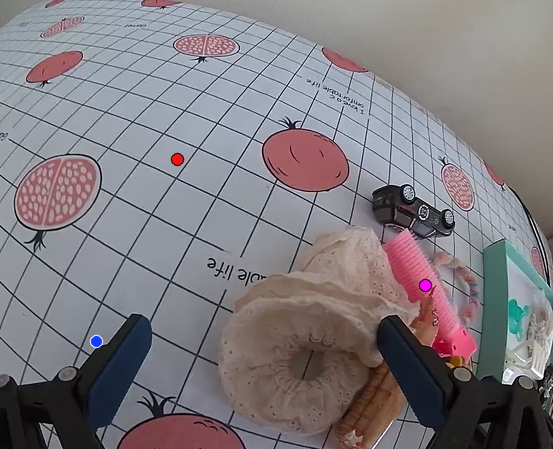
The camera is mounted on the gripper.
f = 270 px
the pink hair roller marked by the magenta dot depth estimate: 15.3 centimetres
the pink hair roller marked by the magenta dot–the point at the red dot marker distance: 18.4 centimetres
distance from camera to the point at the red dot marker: 16.7 centimetres
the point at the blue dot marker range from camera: 10.7 centimetres
